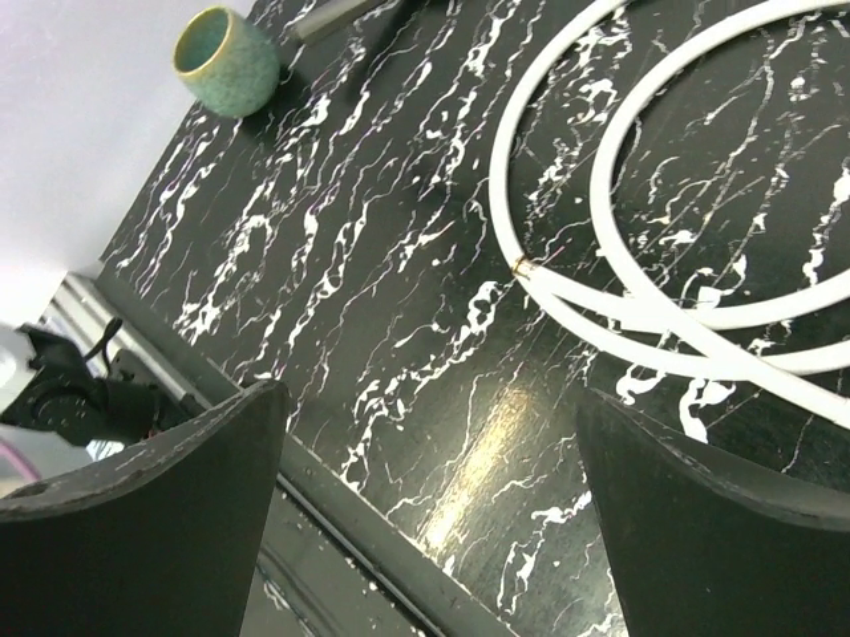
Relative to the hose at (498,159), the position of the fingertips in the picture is lower.
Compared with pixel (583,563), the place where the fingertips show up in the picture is higher.
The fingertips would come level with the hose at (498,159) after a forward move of 30.3 cm.
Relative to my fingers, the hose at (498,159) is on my right.
